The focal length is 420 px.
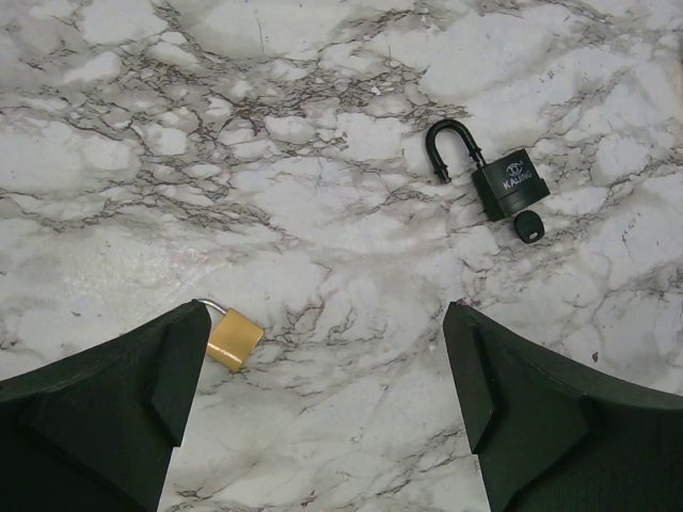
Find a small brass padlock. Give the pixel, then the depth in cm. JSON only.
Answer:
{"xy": [233, 339], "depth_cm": 30.0}

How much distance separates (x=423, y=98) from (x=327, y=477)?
32.6 cm

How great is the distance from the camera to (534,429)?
0.09 meters

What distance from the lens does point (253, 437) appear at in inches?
12.29

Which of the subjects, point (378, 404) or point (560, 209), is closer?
point (378, 404)

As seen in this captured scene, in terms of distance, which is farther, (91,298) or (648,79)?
(648,79)

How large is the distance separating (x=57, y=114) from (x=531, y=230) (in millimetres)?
382

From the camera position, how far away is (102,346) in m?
0.10

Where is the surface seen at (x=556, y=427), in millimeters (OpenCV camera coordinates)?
(39, 30, 76)

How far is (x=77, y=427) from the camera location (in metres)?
0.08

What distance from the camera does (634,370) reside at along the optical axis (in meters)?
0.41

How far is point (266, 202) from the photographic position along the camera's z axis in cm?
32.7

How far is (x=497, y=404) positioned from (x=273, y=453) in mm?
255

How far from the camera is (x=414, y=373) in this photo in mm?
348

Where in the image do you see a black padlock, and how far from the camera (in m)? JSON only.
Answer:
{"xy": [511, 187], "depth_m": 0.353}

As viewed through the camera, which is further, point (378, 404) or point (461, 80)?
point (461, 80)

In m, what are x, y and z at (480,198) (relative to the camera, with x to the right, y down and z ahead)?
(0.122, -0.056, 0.376)

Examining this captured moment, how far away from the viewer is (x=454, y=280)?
14.30 inches

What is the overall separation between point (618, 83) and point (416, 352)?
0.35 metres
